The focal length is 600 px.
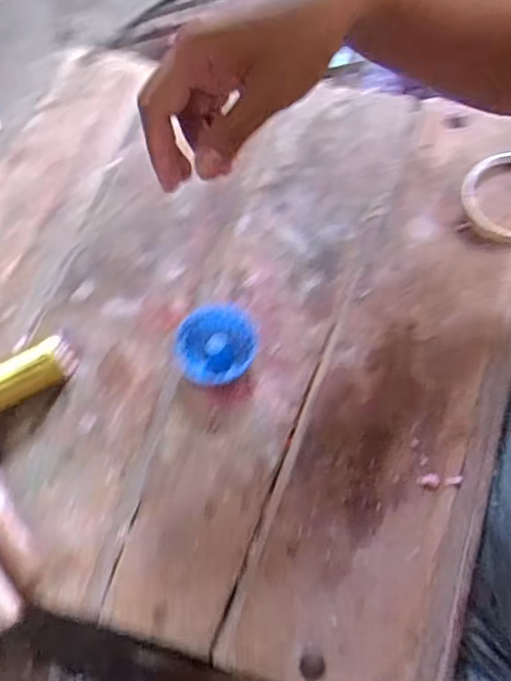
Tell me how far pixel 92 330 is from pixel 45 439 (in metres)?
0.10

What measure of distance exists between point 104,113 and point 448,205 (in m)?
0.34

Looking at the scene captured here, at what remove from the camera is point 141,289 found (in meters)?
0.51

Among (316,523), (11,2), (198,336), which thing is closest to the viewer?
(316,523)

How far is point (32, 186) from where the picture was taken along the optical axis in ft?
1.86

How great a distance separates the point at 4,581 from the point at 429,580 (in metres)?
0.28

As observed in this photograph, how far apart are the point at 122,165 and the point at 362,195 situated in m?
0.22

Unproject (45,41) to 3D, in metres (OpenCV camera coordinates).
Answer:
(-0.401, -0.572, 1.210)

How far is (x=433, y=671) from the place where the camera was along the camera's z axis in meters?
0.38

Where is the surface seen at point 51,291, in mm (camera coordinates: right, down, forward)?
(-172, -41, 519)

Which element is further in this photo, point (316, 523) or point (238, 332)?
point (238, 332)

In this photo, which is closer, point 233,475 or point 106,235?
point 233,475

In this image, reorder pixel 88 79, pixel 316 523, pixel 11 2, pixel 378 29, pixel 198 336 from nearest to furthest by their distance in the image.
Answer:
pixel 378 29 < pixel 316 523 < pixel 198 336 < pixel 88 79 < pixel 11 2

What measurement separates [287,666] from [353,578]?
69mm

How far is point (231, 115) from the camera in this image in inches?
13.19

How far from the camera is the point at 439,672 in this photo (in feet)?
1.23

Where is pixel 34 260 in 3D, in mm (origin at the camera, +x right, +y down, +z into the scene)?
(-190, -68, 531)

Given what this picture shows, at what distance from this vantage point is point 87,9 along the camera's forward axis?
1207 mm

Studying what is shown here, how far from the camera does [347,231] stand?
0.52m

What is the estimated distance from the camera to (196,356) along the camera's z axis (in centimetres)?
45.6

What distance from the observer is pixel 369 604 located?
38.3cm

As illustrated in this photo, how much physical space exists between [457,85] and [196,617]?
0.41m

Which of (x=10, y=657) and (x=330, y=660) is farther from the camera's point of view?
(x=10, y=657)
